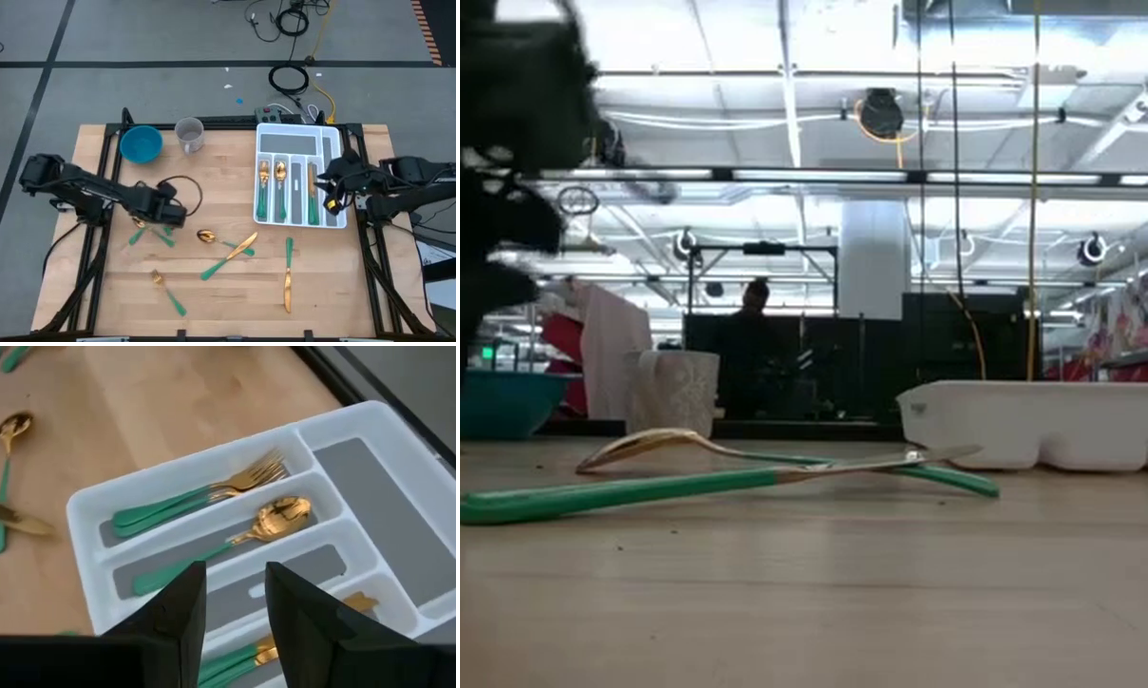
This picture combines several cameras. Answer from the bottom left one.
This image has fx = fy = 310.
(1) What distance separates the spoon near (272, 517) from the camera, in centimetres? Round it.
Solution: 33 centimetres.
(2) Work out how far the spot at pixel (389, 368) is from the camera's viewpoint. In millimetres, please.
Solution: 1801 millimetres.
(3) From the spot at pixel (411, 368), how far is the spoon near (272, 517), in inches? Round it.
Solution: 78 inches.
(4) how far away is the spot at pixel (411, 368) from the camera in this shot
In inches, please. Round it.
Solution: 71 inches.
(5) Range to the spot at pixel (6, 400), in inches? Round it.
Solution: 16 inches.
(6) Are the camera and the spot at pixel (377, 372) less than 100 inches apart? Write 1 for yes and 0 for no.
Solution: 1
